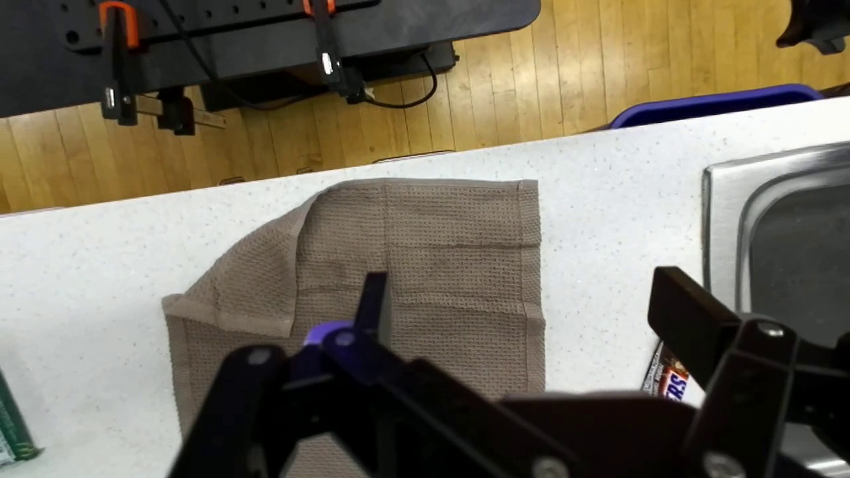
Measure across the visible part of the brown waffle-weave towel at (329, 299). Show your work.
Physical size ≈ 34.5 cm
Edge pixels: (166, 318), (539, 276)
Size in pixels = √((539 − 166)² + (318 − 276)²) = 375 px
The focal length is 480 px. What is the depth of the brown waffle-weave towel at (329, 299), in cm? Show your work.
Distance = focal length × physical size / size in pixels = 480 × 34.5 / 375 = 44.2 cm
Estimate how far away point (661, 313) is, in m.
0.15
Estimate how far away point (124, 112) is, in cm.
44.1
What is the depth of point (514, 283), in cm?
44.9
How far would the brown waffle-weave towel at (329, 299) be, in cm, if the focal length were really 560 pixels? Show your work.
Distance = focal length × physical size / size in pixels = 560 × 34.5 / 375 = 51.5 cm
